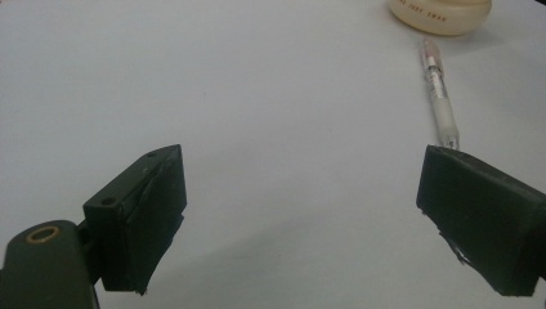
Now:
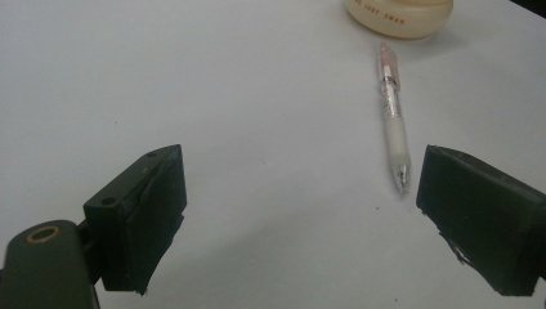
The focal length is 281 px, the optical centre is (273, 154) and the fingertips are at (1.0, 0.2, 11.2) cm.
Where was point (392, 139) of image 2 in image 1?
[440, 117]
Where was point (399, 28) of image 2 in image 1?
[441, 26]
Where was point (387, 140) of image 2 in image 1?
[435, 118]
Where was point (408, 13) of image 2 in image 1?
[450, 12]
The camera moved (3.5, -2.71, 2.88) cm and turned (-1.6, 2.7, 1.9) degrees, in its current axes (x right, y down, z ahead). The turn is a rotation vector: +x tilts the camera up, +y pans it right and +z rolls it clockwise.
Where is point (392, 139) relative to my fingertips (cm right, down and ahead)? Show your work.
In image 1: (440, 117)
Lens distortion: small
With the camera's turn undone = (440, 117) rotated by (1.6, -2.7, -1.9) degrees = (422, 105)
Parallax in y = 105 - 139 = -34 px
Pixels from centre = 105 - 154 = -49 px
Depth = (focal length * move down - pixels from centre * move ahead) / parallax = (281 * (-2.71) - (-49) * 2.88) / (-34) = (-761.51 - (-141.12)) / (-34) = -620.39 / (-34) = 18.2 cm
Right of the camera = (x - centre x) * depth / focal length = (392 - 273) * 18.2 / 281 = 7.7 cm
Down from the camera = (y - centre y) * depth / focal length = (139 - 154) * 18.2 / 281 = -1.0 cm
From the fingertips = (right, down, depth) - fingertips = (7.7, -1.0, 18.2) - (1.0, 0.2, 11.2) = (6.7, -1.2, 7.0) cm
If I closed now, would that point be between the fingertips? no
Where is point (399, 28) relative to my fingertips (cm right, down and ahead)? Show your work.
In image 1: (441, 26)
Lens distortion: small
With the camera's turn undone = (441, 26) rotated by (1.6, -2.7, -1.9) degrees = (421, 15)
Parallax in x = 421 - 399 = 22 px
Pixels from centre = 421 - 273 = 148 px
Depth = (focal length * move right - pixels from centre * move ahead) / parallax = (281 * 3.5 - 148 * 2.88) / 22 = (983.5 - 426.24) / 22 = 557.26 / 22 = 25.3 cm
Right of the camera ≈ 11.6 cm
Down from the camera ≈ -11.5 cm
From the fingertips = (right, down, depth) - fingertips = (11.6, -11.5, 25.3) - (1.0, 0.2, 11.2) = (10.6, -11.7, 14.1) cm
If I closed now, would that point be between the fingertips? no
